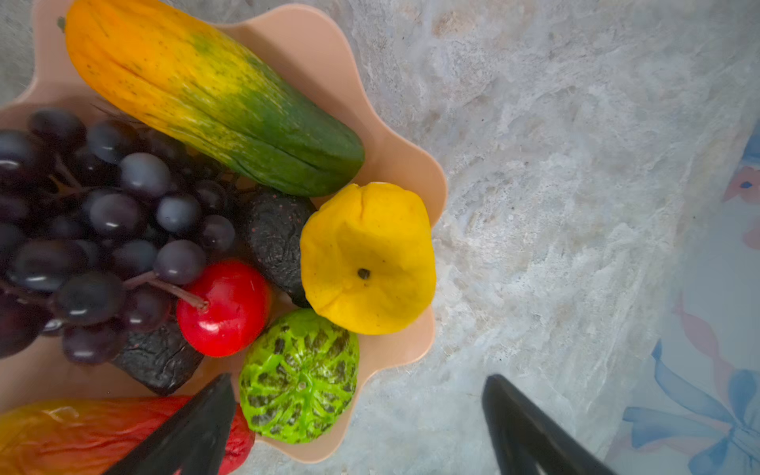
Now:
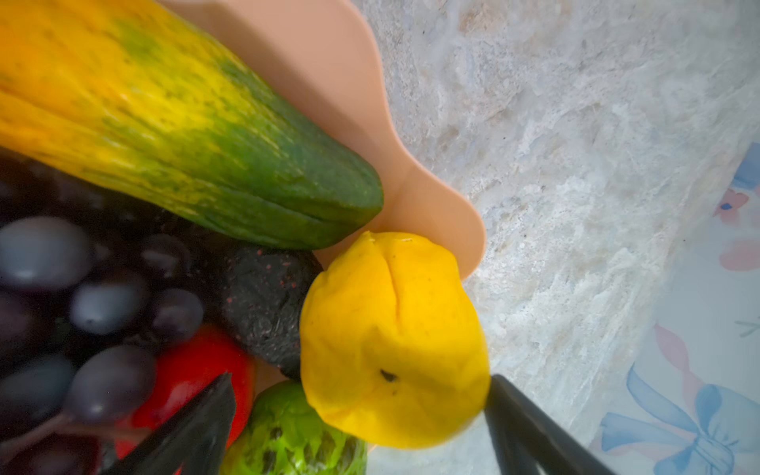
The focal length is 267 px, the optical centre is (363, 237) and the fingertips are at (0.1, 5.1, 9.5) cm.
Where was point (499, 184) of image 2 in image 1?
[482, 160]
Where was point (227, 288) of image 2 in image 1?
[251, 221]
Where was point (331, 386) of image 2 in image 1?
[319, 275]
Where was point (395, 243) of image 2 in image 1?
[369, 184]
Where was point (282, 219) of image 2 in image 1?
[287, 164]
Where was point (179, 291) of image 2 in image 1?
[220, 217]
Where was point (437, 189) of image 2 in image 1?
[408, 150]
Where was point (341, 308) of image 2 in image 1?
[324, 216]
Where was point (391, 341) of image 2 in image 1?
[354, 229]
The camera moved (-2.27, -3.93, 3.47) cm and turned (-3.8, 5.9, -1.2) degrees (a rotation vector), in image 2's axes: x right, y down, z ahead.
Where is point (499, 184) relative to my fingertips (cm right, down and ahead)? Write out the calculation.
Match in image 1: (482, 160)
Lens distortion: small
With the camera's turn undone = (482, 160) rotated by (3.8, -5.9, 1.2) degrees = (454, 146)
Disparity in x = 454 − 499 = -45 px
Pixels from centre = 454 − 363 = 91 px
Depth = (focal length × move right − pixels from centre × move ahead) / disparity = (267 × (-2.27) − 91 × 3.47) / (-45) = (-606.09 − 315.77) / (-45) = -921.86 / (-45) = 20.5 cm
Right of the camera ≈ 10.5 cm
Down from the camera ≈ -3.8 cm
From the fingertips = (right, down, depth) − fingertips = (10.5, -3.8, 20.5) − (0.1, 5.1, 9.5) = (10.4, -8.9, 11.0) cm
Between the fingers? no
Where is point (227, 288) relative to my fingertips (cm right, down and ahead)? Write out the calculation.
Match in image 1: (251, 221)
Lens distortion: small
With the camera's turn undone = (251, 221) rotated by (3.8, -5.9, 1.2) degrees = (217, 199)
Disparity in y = 199 − 288 = -89 px
Pixels from centre = 199 − 237 = -38 px
Depth = (focal length × move down − pixels from centre × move ahead) / disparity = (267 × (-3.93) − (-38) × 3.47) / (-89) = (-1049.31 − (-131.86)) / (-89) = -917.45 / (-89) = 10.3 cm
Right of the camera ≈ -5.3 cm
Down from the camera ≈ 1.8 cm
From the fingertips = (right, down, depth) − fingertips = (-5.3, 1.8, 10.3) − (0.1, 5.1, 9.5) = (-5.4, -3.3, 0.8) cm
Between the fingers? no
